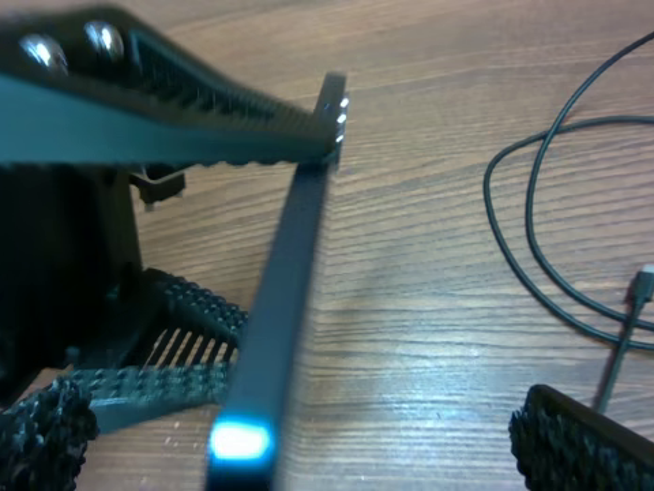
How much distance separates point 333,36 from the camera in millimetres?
470

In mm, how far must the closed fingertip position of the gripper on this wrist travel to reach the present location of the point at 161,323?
86

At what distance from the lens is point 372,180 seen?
0.372m

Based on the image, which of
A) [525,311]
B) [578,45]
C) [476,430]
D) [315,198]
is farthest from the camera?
[578,45]

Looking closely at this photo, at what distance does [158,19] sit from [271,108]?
1.734 feet

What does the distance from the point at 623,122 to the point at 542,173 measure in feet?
0.276

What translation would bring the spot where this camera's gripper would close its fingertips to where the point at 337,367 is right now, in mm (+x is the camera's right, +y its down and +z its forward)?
(11, 48, 207)

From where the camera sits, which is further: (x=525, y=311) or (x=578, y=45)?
(x=578, y=45)

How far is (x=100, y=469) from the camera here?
0.289m

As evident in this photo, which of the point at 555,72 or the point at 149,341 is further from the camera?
the point at 555,72

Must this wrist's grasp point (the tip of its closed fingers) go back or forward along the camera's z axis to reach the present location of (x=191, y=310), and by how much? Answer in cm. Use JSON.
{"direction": "forward", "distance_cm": 6.3}

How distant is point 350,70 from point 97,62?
1.229ft

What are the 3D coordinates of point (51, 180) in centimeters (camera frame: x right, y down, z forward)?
(-7.5, -1.8, 11.6)

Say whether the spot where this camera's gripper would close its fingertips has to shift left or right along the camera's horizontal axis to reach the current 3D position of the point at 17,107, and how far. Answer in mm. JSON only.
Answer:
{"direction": "left", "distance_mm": 50}

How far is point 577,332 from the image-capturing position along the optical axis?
0.292 m

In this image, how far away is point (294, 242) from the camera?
0.069 metres

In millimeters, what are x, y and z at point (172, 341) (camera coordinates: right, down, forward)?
(-56, 35, 158)

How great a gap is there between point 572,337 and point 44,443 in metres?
0.301

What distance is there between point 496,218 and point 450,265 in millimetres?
53

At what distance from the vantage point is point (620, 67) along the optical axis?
394 millimetres

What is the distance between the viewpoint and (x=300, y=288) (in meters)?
0.061

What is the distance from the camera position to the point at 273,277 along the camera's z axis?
0.206 ft

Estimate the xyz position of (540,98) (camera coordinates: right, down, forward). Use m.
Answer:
(0.185, -0.127, 0.390)

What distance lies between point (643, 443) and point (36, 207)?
138 millimetres

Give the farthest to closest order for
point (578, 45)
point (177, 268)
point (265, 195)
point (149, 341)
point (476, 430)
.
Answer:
1. point (578, 45)
2. point (265, 195)
3. point (177, 268)
4. point (476, 430)
5. point (149, 341)

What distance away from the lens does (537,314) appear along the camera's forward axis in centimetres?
30.1

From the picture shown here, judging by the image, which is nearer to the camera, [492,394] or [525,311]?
[492,394]
